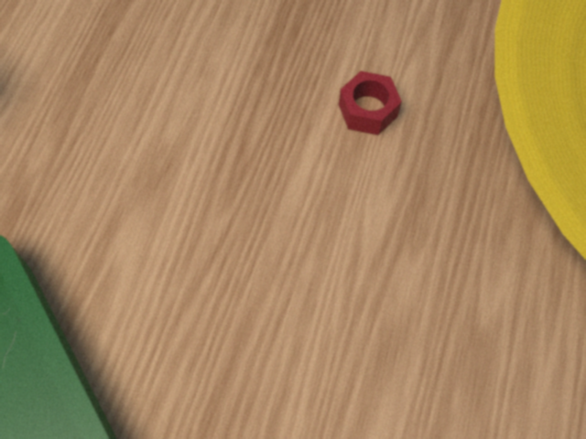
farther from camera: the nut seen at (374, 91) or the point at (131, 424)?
the nut seen at (374, 91)
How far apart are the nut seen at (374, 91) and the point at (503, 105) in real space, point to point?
4.6 centimeters
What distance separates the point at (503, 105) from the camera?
24.6 centimeters
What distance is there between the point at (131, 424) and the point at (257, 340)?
4.5 centimeters
